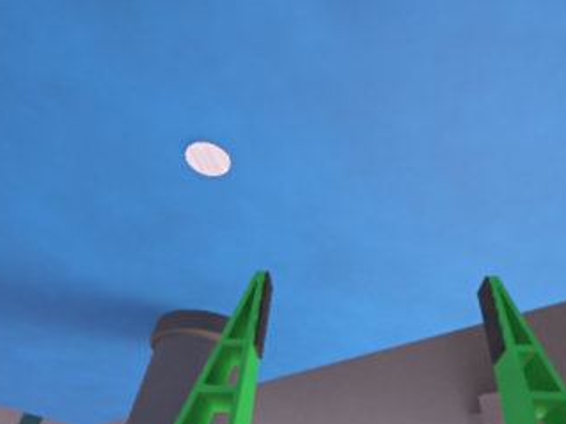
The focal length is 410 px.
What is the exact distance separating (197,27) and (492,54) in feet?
0.413

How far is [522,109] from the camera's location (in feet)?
0.583

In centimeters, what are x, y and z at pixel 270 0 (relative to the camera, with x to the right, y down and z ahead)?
(-0.4, -8.5, 16.5)

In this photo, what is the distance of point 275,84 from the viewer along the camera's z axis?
0.193 meters

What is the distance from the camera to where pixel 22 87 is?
0.220m

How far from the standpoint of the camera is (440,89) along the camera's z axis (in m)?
0.178

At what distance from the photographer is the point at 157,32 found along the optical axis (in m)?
0.185

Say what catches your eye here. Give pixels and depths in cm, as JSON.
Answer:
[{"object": "coin", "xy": [208, 158], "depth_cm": 23.3}]

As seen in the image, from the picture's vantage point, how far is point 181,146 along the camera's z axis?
0.232m

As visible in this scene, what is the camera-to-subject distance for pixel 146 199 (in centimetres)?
27.0

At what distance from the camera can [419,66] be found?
0.565ft

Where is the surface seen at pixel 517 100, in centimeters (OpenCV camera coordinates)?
(10.9, -5.2, 17.5)
